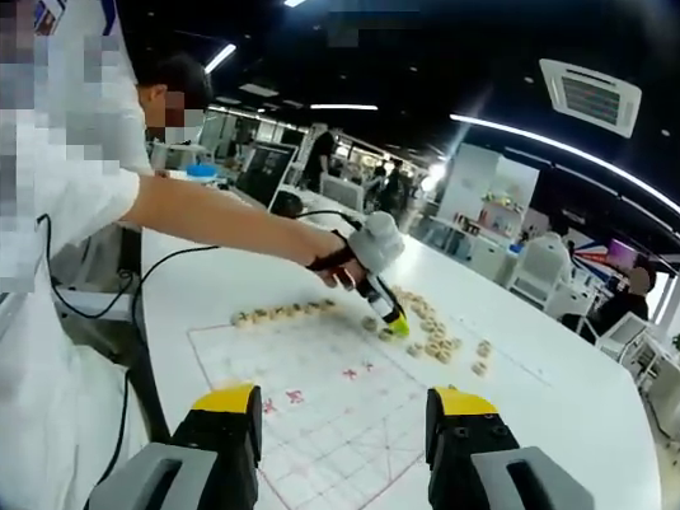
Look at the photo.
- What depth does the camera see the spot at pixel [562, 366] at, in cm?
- 46.0 cm
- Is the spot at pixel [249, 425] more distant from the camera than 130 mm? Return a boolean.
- false
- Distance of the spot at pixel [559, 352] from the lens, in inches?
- 20.9 in
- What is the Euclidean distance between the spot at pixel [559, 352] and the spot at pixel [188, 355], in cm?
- 86.9 cm
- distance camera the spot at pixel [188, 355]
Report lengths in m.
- 0.264 m
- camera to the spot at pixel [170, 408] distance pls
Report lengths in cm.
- 18.8 cm
